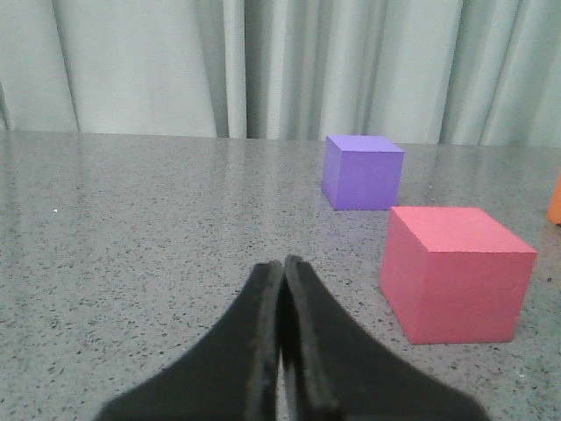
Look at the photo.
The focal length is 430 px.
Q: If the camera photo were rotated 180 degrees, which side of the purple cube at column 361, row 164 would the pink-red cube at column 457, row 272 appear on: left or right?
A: left
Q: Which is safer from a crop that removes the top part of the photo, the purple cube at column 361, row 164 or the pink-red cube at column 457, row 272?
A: the pink-red cube
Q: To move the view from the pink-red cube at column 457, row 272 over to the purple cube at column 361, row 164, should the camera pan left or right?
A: left
